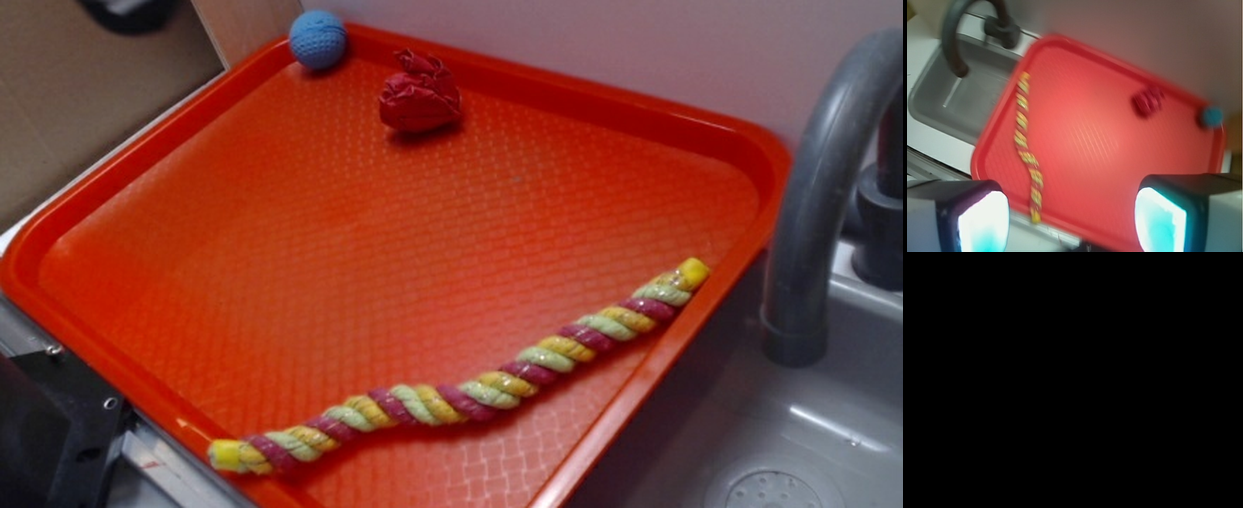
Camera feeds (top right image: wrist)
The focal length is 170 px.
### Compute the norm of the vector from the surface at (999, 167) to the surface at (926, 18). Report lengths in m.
approximately 0.348 metres

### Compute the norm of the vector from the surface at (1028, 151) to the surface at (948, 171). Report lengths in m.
approximately 0.139 metres

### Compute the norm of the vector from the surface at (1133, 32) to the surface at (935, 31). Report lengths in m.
approximately 0.388 metres

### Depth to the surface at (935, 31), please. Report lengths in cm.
approximately 32.9 centimetres

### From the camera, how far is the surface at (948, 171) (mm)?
approximately 275 millimetres

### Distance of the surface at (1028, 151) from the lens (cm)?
approximately 27.6 centimetres

